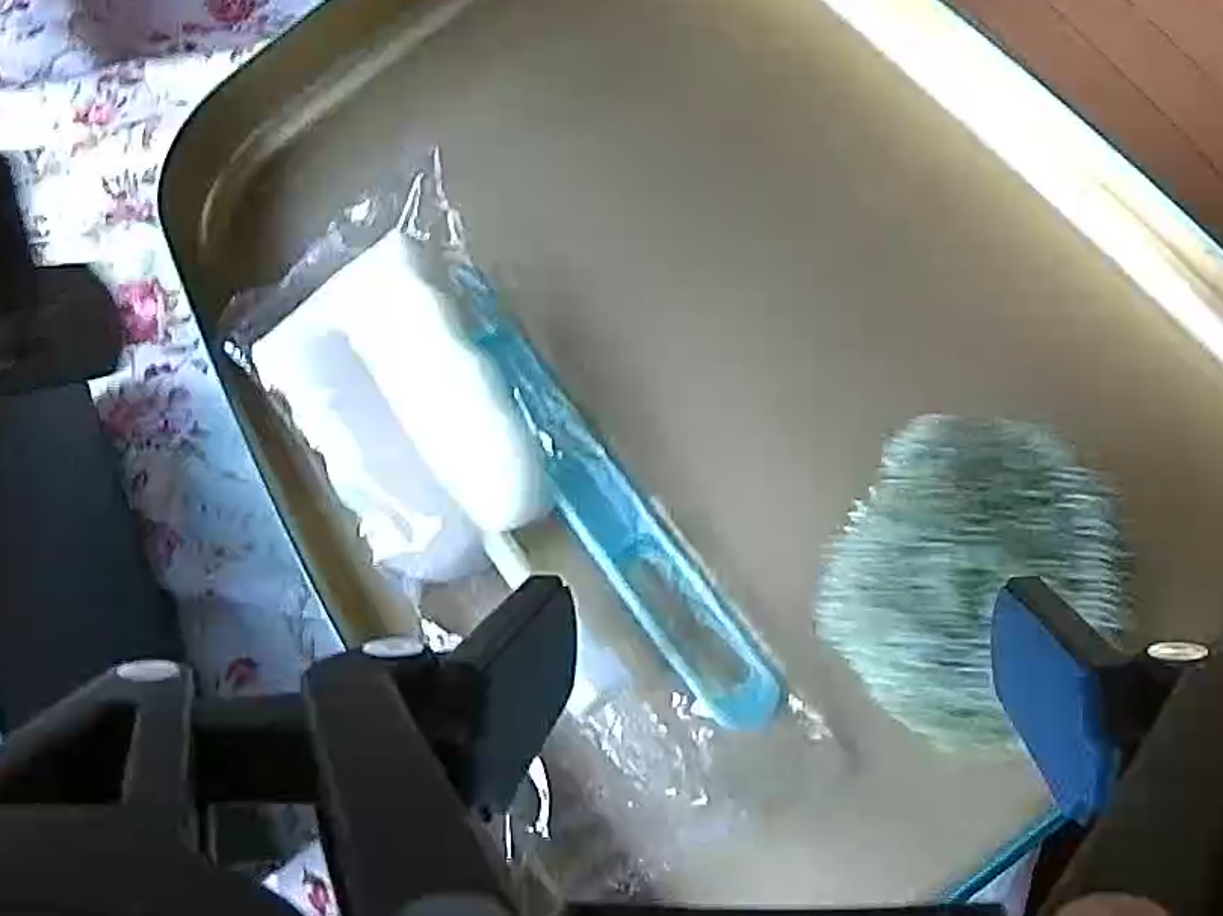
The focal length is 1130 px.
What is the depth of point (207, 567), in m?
0.26
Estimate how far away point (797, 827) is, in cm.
21.2
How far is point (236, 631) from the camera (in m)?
0.25
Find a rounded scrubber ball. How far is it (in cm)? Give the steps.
Position in the image: (974, 505)
Endpoints: (862, 681), (1077, 463)
Size in pixels = sqrt((1077 - 862)^2 + (681 - 463)^2) = 306 px
Physical size: about 5.6 cm
Distance = focal length * physical size / size in pixels = 1130 * 5.6 / 306 = 20.7 cm
